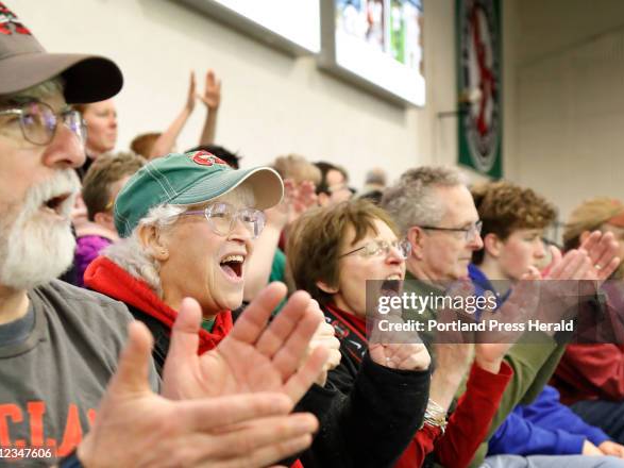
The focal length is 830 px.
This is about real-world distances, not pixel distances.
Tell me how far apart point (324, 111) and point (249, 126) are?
3.15ft

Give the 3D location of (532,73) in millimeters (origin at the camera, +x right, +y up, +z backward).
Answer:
(2534, 1843, -9601)

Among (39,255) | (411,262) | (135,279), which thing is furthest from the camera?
(411,262)

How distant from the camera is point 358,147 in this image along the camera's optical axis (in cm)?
593

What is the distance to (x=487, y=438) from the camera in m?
1.96

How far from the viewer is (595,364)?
2712 mm

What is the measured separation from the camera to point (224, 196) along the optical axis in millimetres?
1632

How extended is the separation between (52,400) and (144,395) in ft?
0.96

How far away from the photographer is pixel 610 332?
103 inches

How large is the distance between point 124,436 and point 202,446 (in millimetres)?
77

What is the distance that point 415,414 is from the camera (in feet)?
4.81

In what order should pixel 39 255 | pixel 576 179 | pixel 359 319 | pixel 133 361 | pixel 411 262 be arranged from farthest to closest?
pixel 576 179, pixel 411 262, pixel 359 319, pixel 39 255, pixel 133 361

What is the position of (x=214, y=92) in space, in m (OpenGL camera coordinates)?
(-0.44, 0.63, -3.72)

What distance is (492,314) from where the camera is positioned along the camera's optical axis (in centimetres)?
189

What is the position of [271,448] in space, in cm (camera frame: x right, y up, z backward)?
(-4, -22, -84)

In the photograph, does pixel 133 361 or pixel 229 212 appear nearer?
pixel 133 361

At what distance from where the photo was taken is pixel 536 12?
9664 millimetres

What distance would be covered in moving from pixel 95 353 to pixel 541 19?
9363 mm

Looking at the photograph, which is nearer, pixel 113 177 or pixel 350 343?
pixel 350 343

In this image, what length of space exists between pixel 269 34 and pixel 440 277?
2.55m

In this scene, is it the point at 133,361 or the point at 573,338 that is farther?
the point at 573,338

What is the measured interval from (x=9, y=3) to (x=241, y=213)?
71.3 inches

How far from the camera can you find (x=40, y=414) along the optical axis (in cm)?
103
